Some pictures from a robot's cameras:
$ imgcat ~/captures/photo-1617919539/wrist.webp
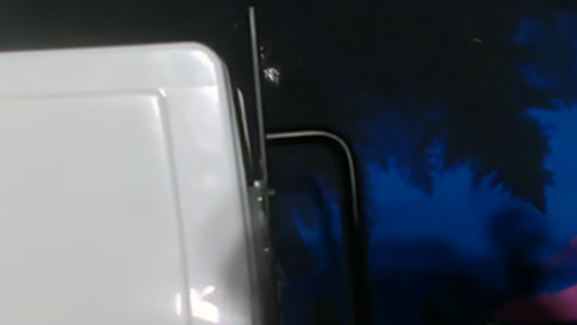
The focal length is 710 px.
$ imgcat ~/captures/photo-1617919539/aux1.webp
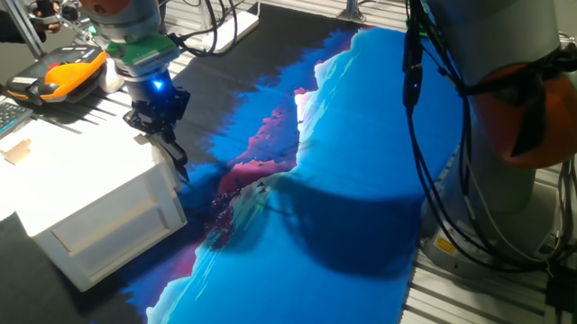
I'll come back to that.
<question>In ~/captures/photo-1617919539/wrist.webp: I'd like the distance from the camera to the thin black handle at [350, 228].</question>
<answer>The depth is 372 millimeters.</answer>
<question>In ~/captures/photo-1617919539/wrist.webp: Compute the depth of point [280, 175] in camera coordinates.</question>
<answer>369 millimeters.</answer>
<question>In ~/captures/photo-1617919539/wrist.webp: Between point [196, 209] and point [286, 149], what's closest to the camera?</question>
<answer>Point [196, 209], I think.</answer>
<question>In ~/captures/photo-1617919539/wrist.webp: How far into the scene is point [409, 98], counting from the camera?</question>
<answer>It's about 372 millimeters away.</answer>
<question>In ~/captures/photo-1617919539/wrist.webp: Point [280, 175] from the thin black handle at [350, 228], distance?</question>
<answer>46 millimeters</answer>
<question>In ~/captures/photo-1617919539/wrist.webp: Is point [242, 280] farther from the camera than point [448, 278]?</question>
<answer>nope</answer>
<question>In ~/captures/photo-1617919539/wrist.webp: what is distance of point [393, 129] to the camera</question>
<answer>372 millimeters, roughly.</answer>
